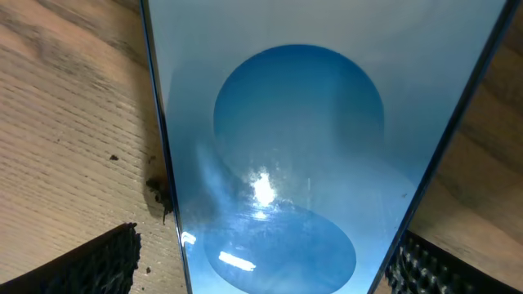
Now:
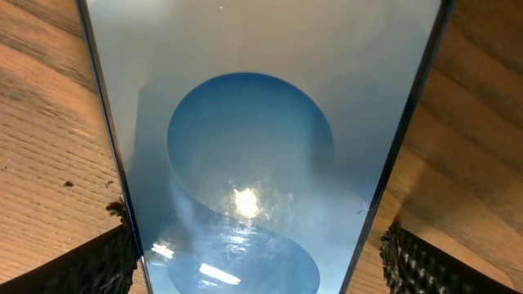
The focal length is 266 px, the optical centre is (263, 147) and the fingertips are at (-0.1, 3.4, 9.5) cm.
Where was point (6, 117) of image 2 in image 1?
[61, 90]
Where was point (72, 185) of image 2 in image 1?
[117, 159]
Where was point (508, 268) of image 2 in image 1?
out of view
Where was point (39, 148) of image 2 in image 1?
[89, 121]
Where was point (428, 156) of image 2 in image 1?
[484, 140]
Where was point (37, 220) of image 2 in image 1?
[83, 192]
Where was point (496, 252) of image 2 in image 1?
out of view
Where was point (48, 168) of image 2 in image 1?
[96, 141]
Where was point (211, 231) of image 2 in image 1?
[249, 209]
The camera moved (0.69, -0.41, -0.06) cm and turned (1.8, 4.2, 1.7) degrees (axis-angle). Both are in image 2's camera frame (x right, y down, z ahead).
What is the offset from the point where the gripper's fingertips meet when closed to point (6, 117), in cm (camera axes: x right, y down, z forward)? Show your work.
Match in image 1: (61, 90)
Lens distortion: small
Without the rotation = (61, 90) rotated by (-1.8, -4.2, -1.7) degrees = (28, 102)
Shift in x = 28 - 6 = 22 px
Pixels from centre = 28 - 263 = -235 px
Depth = (focal length * move right - pixels from centre * move ahead) / shift = (266 * 0.69 - (-235) * (-0.06)) / 22 = (183.54 - 14.1) / 22 = 169.44 / 22 = 7.7 cm
Right of the camera = (x - centre x) * depth / focal length = (6 - 263) * 7.7 / 266 = -7.4 cm
Down from the camera = (y - centre y) * depth / focal length = (117 - 147) * 7.7 / 266 = -0.9 cm
From the fingertips = (right, down, depth) - fingertips = (-7.4, -0.9, 7.7) - (-0.1, 3.4, 9.5) = (-7.3, -4.3, -1.8) cm
Is that point where the fingertips would close? no
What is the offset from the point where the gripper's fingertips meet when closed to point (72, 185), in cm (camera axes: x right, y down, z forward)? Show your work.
Match in image 1: (117, 159)
Lens distortion: small
Without the rotation = (117, 159) rotated by (-1.8, -4.2, -1.7) degrees = (91, 173)
Shift in x = 91 - 72 = 19 px
Pixels from centre = 91 - 263 = -172 px
Depth = (focal length * move right - pixels from centre * move ahead) / shift = (266 * 0.69 - (-172) * (-0.06)) / 19 = (183.54 - 10.32) / 19 = 173.22 / 19 = 9.1 cm
Right of the camera = (x - centre x) * depth / focal length = (72 - 263) * 9.1 / 266 = -6.5 cm
Down from the camera = (y - centre y) * depth / focal length = (185 - 147) * 9.1 / 266 = 1.3 cm
From the fingertips = (right, down, depth) - fingertips = (-6.5, 1.3, 9.1) - (-0.1, 3.4, 9.5) = (-6.4, -2.1, -0.4) cm
Is that point where the fingertips would close? no
